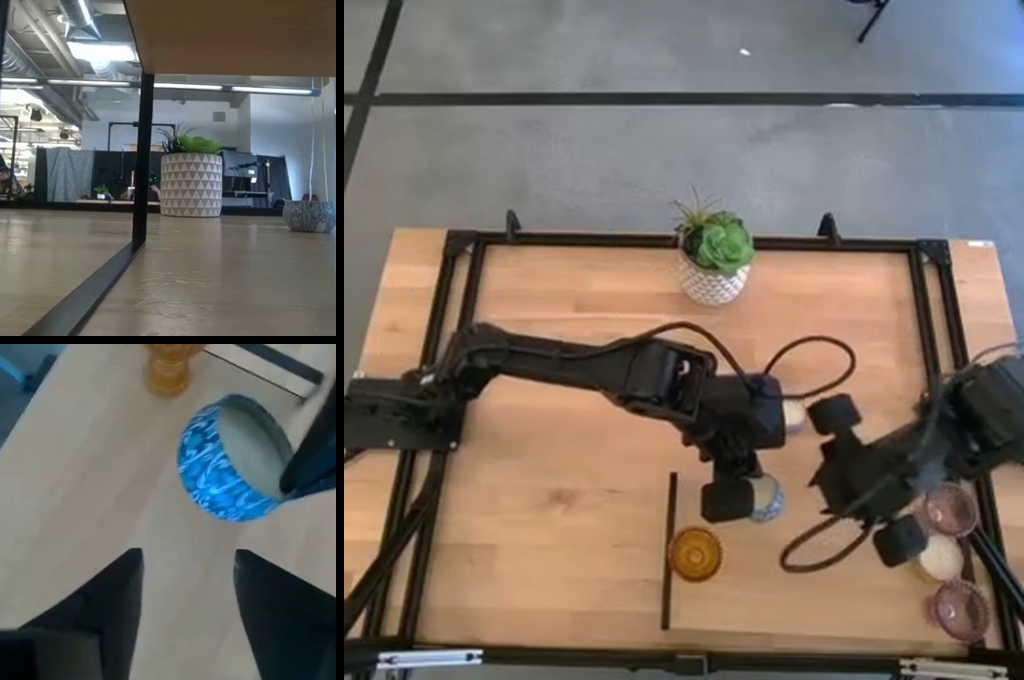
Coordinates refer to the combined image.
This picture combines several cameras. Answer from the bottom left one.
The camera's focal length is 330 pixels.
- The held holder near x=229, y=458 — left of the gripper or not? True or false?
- false
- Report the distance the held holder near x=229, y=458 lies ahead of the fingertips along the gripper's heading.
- 44mm
